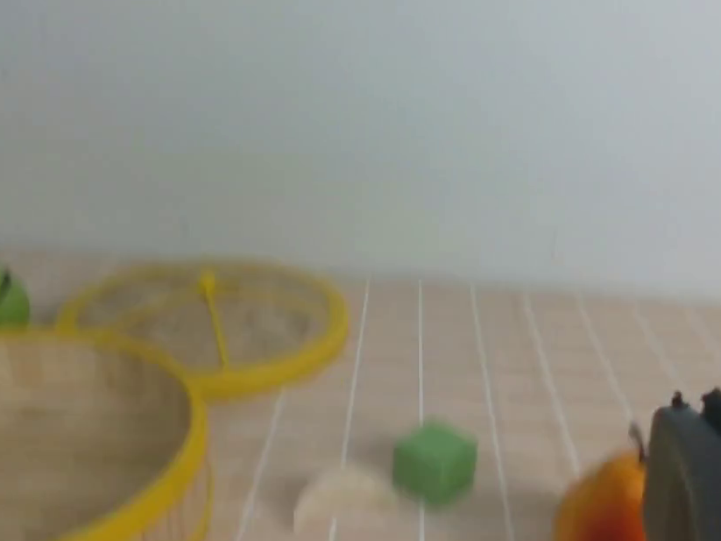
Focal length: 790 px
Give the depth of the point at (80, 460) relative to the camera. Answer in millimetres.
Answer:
441
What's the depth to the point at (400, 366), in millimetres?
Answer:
597
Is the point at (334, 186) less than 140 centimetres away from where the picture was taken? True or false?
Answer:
true
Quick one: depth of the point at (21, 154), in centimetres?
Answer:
74.5
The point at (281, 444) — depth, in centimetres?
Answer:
50.4
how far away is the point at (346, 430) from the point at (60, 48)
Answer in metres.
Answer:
0.421
